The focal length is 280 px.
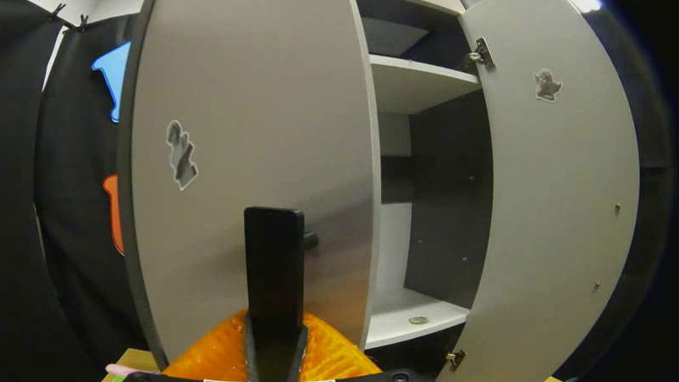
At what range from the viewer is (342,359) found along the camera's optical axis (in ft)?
0.278

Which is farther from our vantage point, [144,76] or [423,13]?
[423,13]

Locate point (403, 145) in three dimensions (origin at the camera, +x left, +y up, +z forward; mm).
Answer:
(-150, 117, 604)

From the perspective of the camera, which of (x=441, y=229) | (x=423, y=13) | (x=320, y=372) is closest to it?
(x=320, y=372)

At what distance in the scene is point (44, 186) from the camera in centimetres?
41.1

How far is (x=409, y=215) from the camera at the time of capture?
0.620m

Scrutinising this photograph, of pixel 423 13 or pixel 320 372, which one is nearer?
pixel 320 372

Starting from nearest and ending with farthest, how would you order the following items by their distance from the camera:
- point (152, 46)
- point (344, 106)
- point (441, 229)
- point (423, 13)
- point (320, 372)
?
1. point (320, 372)
2. point (344, 106)
3. point (152, 46)
4. point (423, 13)
5. point (441, 229)

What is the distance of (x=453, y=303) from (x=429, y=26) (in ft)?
1.855

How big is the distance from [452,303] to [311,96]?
0.479 metres

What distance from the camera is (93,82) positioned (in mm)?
474

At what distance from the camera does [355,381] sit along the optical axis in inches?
2.52

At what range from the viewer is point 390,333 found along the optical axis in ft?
1.198

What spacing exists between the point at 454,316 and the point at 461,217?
19.0 centimetres

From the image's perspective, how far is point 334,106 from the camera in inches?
6.06

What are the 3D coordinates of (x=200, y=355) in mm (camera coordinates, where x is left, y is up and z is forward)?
(49, -73, 76)

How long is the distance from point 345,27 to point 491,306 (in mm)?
427

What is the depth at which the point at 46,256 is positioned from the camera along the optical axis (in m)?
0.398

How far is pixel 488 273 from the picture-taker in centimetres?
35.3

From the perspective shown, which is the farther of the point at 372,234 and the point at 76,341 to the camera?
the point at 76,341

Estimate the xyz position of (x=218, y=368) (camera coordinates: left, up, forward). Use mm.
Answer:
(38, -73, 70)

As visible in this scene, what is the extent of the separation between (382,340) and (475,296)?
0.567 ft

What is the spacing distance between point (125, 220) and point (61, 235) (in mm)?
613
